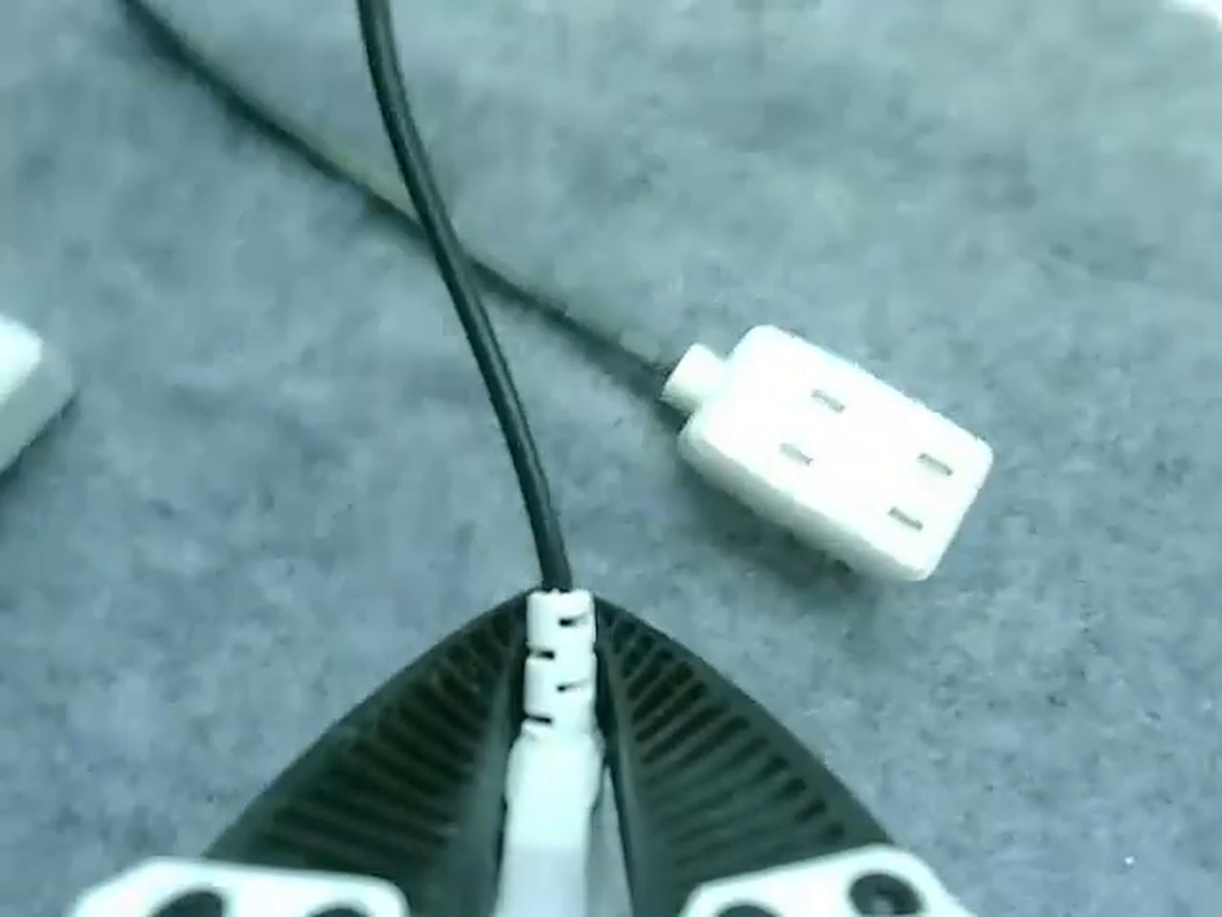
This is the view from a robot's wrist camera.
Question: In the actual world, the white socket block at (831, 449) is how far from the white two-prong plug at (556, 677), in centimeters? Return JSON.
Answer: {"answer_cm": 6.6}

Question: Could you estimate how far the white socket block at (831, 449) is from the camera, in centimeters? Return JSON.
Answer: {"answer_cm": 15.0}

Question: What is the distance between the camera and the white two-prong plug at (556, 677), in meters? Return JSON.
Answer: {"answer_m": 0.112}

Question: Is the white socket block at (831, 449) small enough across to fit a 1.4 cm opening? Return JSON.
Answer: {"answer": false}

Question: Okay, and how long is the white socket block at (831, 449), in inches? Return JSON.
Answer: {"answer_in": 2.3}

